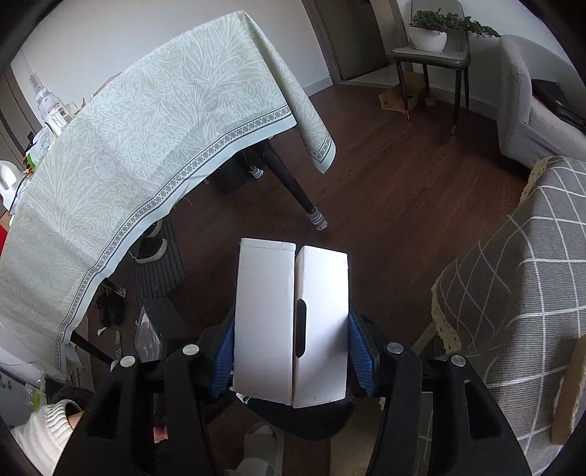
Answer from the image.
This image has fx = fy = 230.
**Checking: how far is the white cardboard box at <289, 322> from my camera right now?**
Looks like 0.093 m.

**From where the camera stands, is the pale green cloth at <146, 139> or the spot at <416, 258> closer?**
the pale green cloth at <146, 139>

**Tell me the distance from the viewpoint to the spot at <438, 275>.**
That's 0.567 m.

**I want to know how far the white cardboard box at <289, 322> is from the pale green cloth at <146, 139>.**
Best guess: 0.393 m.

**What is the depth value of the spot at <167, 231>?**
1.203 m, roughly.

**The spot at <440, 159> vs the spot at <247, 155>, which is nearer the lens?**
Closer: the spot at <440, 159>

